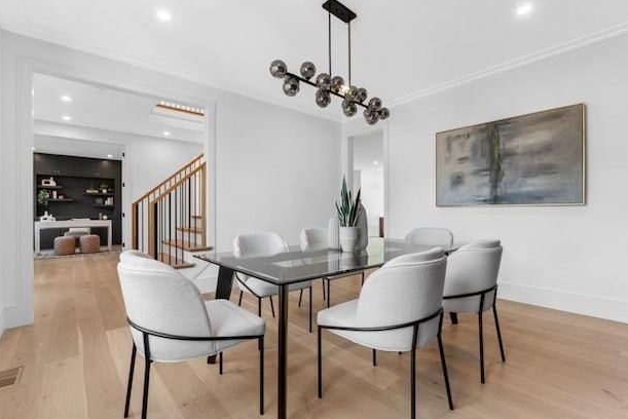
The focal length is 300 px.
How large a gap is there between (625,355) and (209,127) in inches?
168

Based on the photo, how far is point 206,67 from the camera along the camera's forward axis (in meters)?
3.27

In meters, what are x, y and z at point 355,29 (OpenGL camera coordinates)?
(0.36, 1.57, -2.57)

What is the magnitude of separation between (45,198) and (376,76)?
9.07m

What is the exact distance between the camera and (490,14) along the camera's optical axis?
7.76ft

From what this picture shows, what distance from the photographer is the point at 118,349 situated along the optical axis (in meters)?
2.10

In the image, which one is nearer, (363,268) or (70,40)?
(363,268)

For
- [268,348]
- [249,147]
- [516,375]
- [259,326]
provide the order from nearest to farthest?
1. [259,326]
2. [516,375]
3. [268,348]
4. [249,147]

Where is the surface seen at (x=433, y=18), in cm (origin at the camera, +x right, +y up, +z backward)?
(98, 157, -243)

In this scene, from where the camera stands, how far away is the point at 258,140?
4.09m

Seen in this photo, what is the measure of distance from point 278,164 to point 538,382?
142 inches

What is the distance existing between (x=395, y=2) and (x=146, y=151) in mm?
6247

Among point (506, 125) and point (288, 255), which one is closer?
point (288, 255)

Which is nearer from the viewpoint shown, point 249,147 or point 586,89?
point 586,89

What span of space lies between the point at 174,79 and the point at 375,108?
2346 millimetres

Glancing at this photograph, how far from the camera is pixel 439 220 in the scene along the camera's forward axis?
150 inches

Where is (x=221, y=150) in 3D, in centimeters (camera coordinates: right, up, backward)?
(-117, 75, -372)

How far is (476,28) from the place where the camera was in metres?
2.55

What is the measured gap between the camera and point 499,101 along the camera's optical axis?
327 cm

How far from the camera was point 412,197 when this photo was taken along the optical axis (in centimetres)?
410

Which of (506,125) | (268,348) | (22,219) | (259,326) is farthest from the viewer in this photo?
(506,125)

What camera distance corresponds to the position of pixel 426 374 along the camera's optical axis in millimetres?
1801

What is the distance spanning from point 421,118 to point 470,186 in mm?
1145
